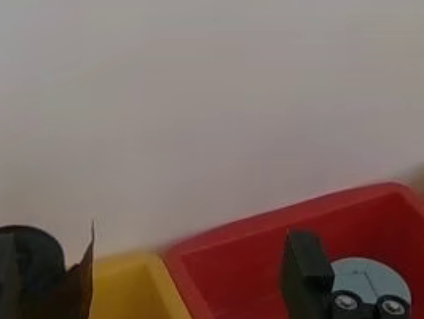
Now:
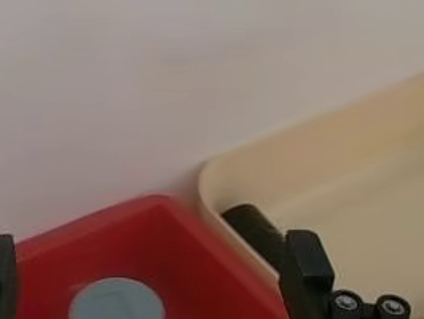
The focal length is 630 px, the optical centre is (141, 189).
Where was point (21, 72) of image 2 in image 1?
[293, 52]
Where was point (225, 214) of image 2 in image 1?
out of view
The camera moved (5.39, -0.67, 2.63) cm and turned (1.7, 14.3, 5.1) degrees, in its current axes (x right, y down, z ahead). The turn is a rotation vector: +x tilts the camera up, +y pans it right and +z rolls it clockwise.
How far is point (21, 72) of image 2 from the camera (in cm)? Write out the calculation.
Same point in image 1: (293, 52)
Lens distortion: small
Without the rotation = (293, 52) rotated by (-1.7, -14.3, -5.1) degrees = (121, 69)
Parallax in x = 121 - 21 = 100 px
Pixels from centre = 121 - 141 = -20 px
Depth = (focal length × move right - pixels from centre × move ahead) / parallax = (630 × 5.39 - (-20) × 2.63) / 100 = (3395.7 - (-52.6)) / 100 = 3448.3 / 100 = 34.5 cm
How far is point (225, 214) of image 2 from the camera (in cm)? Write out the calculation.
Same point in image 1: out of view, so can't triangulate
Depth ≈ 46.7 cm
